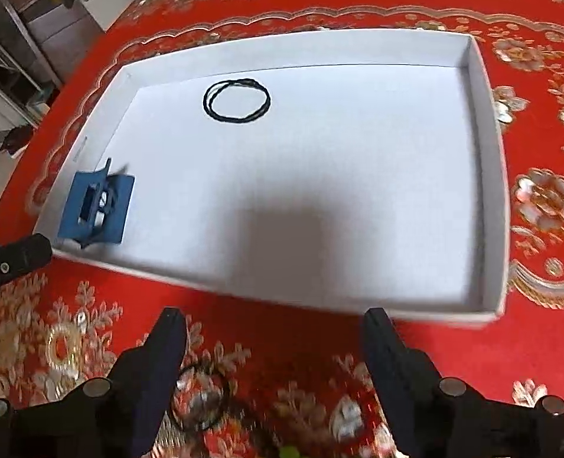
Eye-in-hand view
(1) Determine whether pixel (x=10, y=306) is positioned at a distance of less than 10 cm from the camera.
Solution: No
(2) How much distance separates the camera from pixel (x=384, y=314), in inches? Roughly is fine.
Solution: 4 in
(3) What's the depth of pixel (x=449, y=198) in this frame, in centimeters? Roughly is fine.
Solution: 21 cm
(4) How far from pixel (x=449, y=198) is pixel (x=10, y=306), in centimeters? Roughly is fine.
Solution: 39 cm
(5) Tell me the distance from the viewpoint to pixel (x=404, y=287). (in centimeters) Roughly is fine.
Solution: 19 cm
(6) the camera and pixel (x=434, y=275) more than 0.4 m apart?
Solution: No
